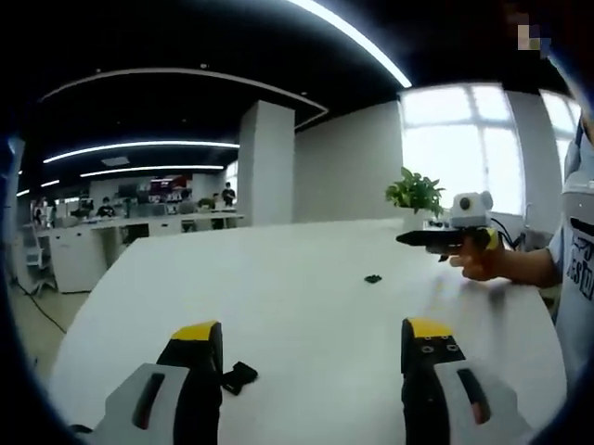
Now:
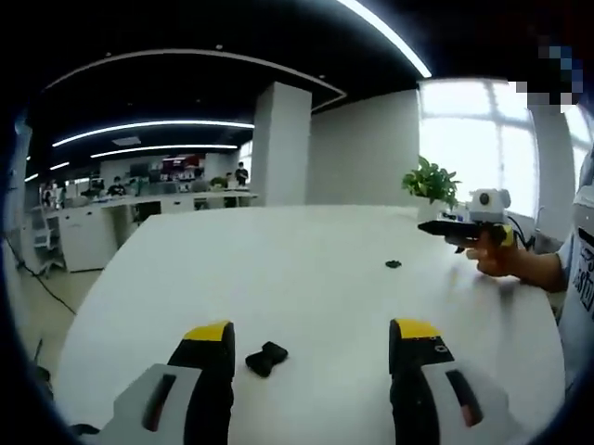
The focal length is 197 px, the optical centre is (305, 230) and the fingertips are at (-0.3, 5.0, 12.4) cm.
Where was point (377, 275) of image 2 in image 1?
[357, 291]
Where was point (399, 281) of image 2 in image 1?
[380, 296]
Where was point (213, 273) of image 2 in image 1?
[196, 293]
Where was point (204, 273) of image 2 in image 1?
[188, 294]
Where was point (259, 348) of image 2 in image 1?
[231, 367]
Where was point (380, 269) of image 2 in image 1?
[362, 284]
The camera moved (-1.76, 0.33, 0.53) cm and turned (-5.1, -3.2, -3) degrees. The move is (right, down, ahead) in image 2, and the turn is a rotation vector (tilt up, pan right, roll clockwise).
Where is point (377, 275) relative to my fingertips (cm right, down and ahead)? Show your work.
In image 1: (357, 291)
Lens distortion: too large to triangulate
Depth ≈ 27.8 cm
Right of the camera ≈ 10.9 cm
Down from the camera ≈ 6.8 cm
From the fingertips = (right, down, depth) - fingertips = (10.9, 6.8, 27.8) - (-0.3, 5.0, 12.4) = (11.2, 1.8, 15.4) cm
Is that point where the fingertips would close? no
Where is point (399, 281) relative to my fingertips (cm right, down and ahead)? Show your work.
In image 1: (380, 296)
Lens distortion: too large to triangulate
Depth ≈ 25.9 cm
Right of the camera ≈ 13.9 cm
Down from the camera ≈ 7.4 cm
From the fingertips = (right, down, depth) - fingertips = (13.9, 7.4, 25.9) - (-0.3, 5.0, 12.4) = (14.2, 2.4, 13.5) cm
Is that point where the fingertips would close? no
